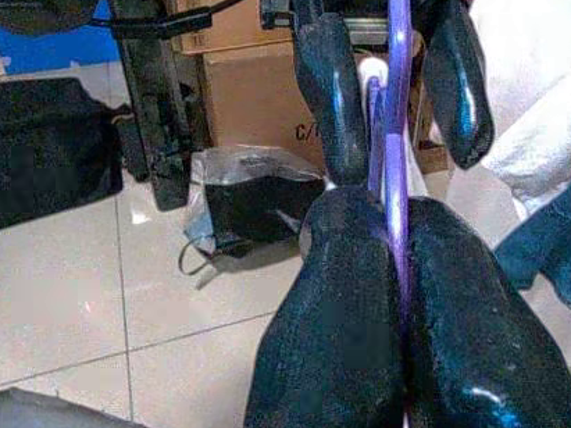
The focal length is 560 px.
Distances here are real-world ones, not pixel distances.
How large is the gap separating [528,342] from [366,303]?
1.8cm

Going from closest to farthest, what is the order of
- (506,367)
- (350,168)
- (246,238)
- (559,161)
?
(506,367), (350,168), (559,161), (246,238)

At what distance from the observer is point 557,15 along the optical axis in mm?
635

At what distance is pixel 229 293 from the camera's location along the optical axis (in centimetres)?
110.0

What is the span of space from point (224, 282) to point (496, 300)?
107.0 cm

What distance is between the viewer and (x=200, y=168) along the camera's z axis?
3.857ft

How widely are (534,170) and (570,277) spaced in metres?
0.12

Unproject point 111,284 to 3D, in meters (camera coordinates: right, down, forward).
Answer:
(-0.328, 0.131, 1.129)

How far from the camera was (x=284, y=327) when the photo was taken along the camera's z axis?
0.219ft

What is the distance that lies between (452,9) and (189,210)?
1040mm

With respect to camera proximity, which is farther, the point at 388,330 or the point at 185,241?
the point at 185,241

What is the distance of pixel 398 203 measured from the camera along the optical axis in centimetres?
8.2

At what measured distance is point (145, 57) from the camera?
43.66 inches

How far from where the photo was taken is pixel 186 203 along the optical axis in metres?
1.29

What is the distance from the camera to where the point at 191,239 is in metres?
1.16

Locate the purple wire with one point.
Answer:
(399, 2)

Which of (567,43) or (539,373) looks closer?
(539,373)

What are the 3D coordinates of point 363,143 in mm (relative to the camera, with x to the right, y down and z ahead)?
(20, -18, 140)
